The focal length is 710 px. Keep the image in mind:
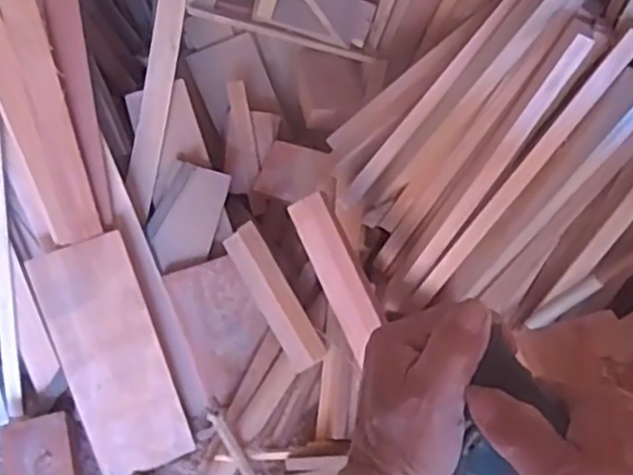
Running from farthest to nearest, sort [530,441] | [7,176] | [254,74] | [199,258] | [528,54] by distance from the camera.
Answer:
[254,74] → [199,258] → [7,176] → [528,54] → [530,441]

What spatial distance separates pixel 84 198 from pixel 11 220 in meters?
0.146

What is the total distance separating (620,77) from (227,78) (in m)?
0.845

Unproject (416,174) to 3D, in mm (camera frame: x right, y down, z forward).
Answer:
(189, -118, 1343)

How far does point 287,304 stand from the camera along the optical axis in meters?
1.414

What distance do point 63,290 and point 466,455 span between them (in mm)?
1100

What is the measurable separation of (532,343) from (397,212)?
0.657 metres

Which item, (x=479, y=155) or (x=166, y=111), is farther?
(x=166, y=111)

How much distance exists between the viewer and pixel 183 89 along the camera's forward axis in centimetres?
149.8

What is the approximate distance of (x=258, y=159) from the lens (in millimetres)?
1580

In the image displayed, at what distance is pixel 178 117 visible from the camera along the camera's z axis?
58.60 inches

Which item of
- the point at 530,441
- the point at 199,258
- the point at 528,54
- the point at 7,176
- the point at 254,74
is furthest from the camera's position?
the point at 254,74

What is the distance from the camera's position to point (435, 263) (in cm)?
129.7

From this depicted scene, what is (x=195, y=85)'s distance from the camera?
1.553m

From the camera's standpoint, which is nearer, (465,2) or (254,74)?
(465,2)

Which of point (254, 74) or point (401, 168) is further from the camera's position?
point (254, 74)

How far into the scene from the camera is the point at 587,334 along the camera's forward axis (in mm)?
766

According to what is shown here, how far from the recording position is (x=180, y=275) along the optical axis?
1.435 metres

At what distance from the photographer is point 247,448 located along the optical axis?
133.8cm

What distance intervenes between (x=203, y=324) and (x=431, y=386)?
1.104 metres

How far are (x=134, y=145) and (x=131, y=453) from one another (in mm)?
622

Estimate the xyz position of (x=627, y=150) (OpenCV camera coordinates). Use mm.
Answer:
(451, -127, 1050)

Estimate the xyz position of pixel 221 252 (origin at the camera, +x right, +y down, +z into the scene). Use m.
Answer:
(-0.197, 0.031, 1.456)
